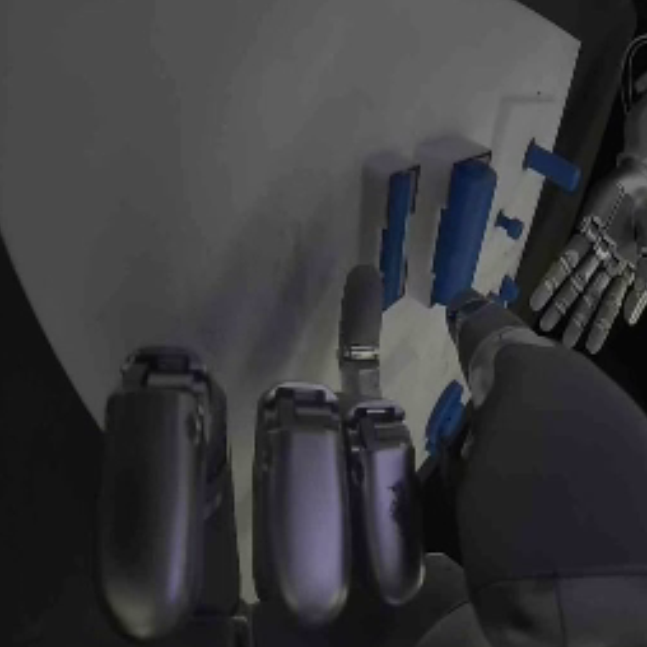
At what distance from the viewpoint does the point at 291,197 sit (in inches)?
4.76

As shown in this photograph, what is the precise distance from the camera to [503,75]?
0.17m

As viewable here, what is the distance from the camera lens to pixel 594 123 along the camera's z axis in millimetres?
397

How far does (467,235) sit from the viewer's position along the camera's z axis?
166 mm

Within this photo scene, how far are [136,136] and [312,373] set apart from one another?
0.11 meters

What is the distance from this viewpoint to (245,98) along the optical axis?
0.310 ft

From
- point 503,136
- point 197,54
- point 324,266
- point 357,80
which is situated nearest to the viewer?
point 197,54

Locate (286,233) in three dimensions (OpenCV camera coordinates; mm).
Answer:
(-14, -26, 126)

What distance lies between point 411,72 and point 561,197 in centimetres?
42.8

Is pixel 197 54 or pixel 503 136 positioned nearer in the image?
pixel 197 54

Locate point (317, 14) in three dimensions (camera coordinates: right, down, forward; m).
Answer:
(-0.007, -0.078, 0.096)

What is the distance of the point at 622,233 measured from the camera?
0.28m

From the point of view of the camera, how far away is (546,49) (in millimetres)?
199

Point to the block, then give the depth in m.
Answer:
(467,215), 0.160 m

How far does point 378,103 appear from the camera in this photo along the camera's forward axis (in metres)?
0.13

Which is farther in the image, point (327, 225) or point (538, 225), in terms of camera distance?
point (538, 225)

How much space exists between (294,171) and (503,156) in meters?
0.18

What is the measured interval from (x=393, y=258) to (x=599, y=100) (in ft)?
1.68
